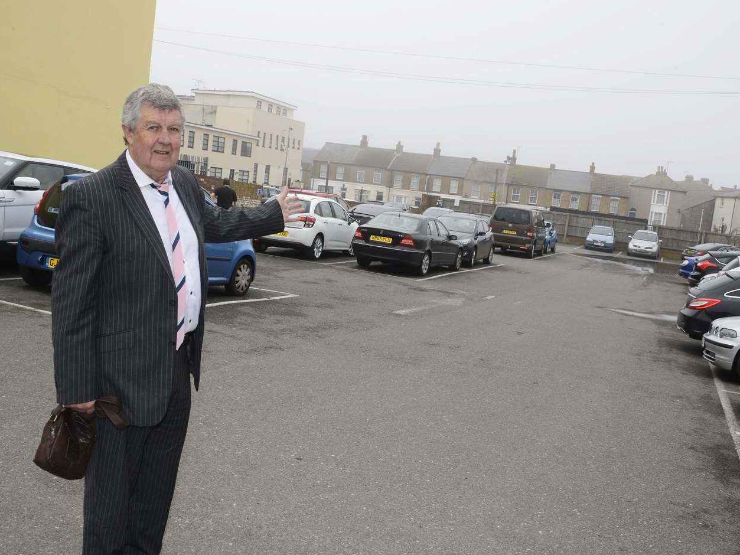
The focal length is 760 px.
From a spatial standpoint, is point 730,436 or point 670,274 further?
point 670,274

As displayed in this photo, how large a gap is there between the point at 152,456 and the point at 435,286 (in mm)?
14703

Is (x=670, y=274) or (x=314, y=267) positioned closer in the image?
(x=314, y=267)

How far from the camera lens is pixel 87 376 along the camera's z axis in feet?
9.22

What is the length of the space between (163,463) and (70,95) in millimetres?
17477

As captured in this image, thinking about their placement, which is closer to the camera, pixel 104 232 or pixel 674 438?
pixel 104 232

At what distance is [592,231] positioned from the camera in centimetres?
4738

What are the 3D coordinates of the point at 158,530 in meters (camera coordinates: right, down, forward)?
(-0.92, 1.09, 3.23)

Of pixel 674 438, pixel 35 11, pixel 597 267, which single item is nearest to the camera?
pixel 674 438

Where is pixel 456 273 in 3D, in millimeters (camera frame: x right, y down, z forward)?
(2470, -123, 21749)

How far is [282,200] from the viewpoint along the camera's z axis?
11.5ft

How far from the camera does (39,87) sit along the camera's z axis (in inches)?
698

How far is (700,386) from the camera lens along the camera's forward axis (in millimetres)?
9872

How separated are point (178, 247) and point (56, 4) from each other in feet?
56.4

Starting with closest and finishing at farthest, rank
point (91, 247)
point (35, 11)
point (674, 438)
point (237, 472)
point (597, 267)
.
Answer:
point (91, 247) < point (237, 472) < point (674, 438) < point (35, 11) < point (597, 267)

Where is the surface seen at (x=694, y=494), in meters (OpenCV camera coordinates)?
(2.36, 1.58, 5.57)

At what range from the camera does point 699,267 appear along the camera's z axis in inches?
976

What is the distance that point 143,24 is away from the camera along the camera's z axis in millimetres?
19973

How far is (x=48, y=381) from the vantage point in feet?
20.1

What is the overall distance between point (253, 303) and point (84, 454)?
8724mm

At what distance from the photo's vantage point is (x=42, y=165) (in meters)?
11.0

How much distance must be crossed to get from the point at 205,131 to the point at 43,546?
6688 cm

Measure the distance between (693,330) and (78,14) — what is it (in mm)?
15347
